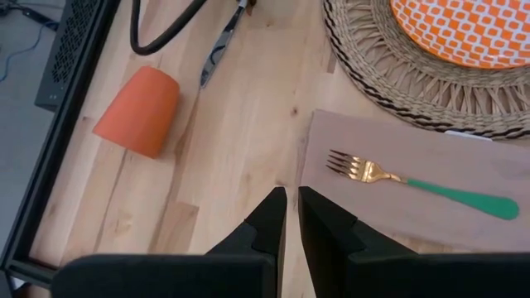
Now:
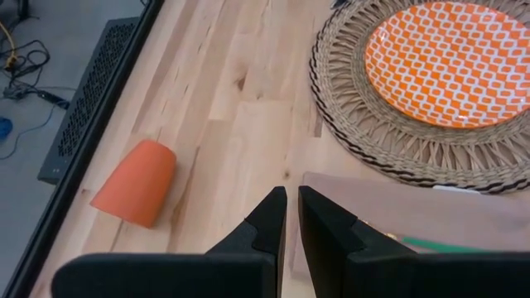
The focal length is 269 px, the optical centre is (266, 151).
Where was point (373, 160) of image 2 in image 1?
[389, 103]
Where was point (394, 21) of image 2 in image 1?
out of view
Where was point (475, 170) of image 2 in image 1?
[496, 115]
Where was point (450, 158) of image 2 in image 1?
[471, 101]
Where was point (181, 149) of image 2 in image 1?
[184, 78]
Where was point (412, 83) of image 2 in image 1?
[440, 16]
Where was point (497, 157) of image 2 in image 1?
[521, 101]
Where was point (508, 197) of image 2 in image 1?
[520, 146]
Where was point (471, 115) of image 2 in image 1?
[501, 54]
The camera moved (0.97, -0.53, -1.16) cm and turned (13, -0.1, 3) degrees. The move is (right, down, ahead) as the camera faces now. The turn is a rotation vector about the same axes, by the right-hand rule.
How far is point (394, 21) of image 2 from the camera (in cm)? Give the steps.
In image 1: out of view, so can't triangulate
Estimated depth ≈ 40.0 cm
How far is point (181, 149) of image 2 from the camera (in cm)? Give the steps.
In image 1: (184, 78)
Lens distortion: small
Without the rotation = (184, 78) rotated by (-13, 0.1, -3) degrees = (185, 145)
Shift in x = 185 − 181 = 4 px, too small to triangulate
Estimated depth ≈ 40.9 cm
